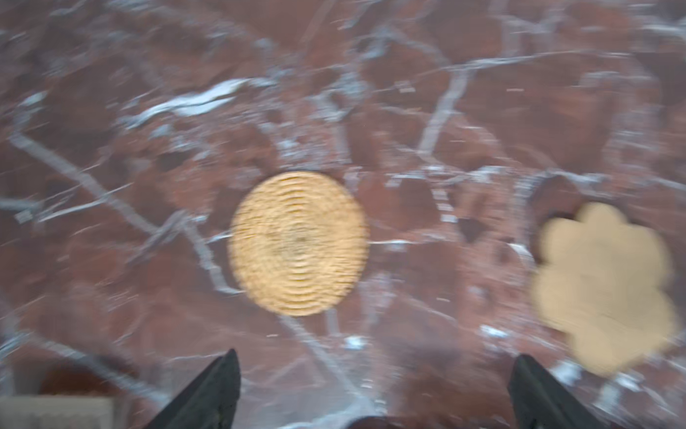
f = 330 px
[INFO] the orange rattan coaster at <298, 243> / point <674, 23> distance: 0.387 m.
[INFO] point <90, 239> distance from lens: 0.288 m.
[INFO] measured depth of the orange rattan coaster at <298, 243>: 0.273 m.
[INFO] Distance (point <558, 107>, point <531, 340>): 0.187 m.
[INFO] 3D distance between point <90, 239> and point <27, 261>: 0.049 m.
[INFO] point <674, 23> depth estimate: 0.264 m.
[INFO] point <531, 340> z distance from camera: 0.266 m.
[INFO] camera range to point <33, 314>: 0.289 m.
